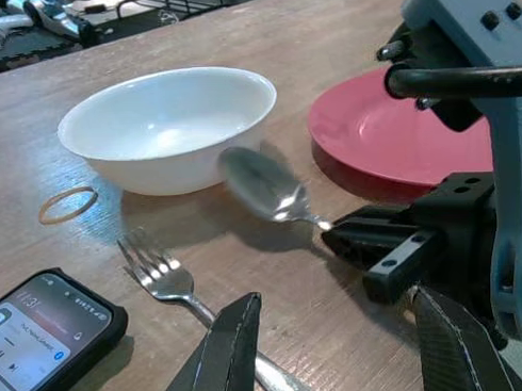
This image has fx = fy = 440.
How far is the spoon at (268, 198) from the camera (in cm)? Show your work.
True size ~ 3.8 cm
Edges: (255, 214), (291, 173)
Size in the image = sqrt((291 - 255)**2 + (214 - 173)**2) = 55 px
Distance = focal length * true size / size in the image = 440 * 3.8 / 55 = 30.4 cm
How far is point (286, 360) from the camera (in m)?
0.219
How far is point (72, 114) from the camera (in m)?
0.338
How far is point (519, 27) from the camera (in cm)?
15.1
